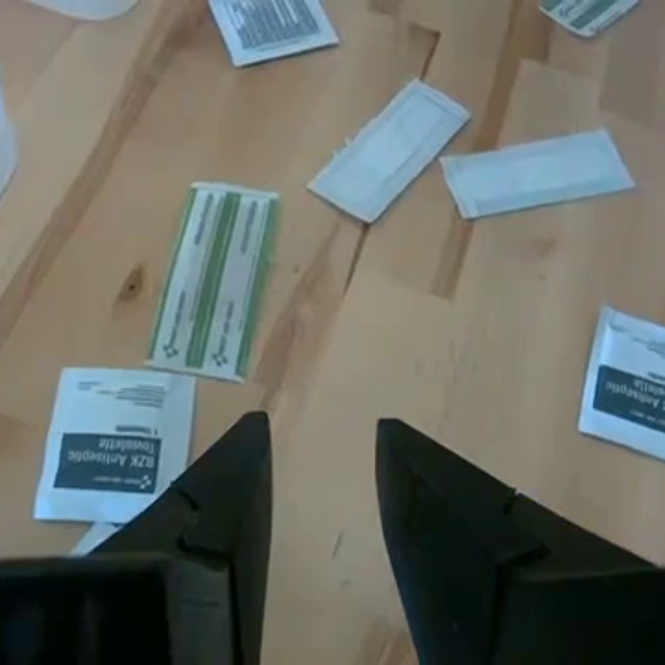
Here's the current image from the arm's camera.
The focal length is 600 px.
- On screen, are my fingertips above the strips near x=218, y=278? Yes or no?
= no
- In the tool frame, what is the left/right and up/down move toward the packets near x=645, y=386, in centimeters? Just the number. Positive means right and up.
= [13.9, -4.6]
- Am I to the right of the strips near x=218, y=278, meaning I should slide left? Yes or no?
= yes
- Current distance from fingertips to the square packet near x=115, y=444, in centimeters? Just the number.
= 13.3
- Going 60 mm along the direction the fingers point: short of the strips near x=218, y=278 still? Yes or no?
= yes
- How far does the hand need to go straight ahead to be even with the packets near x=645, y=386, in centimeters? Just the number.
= 12.4
